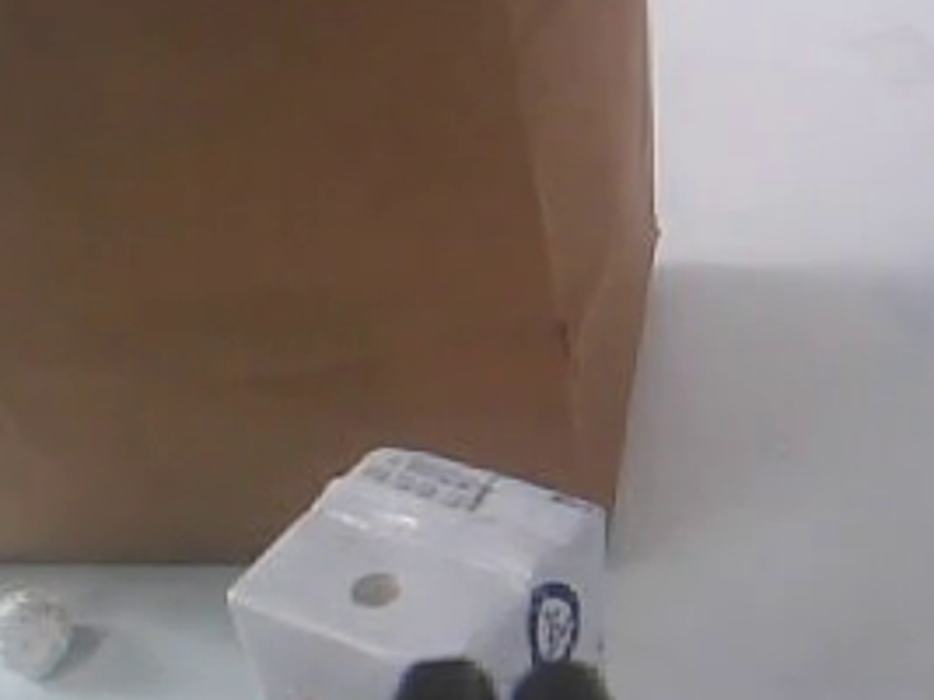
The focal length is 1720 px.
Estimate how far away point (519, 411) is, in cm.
35.8
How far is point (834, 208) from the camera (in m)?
0.52
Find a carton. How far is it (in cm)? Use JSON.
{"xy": [411, 624], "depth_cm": 25.8}
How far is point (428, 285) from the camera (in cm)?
33.8
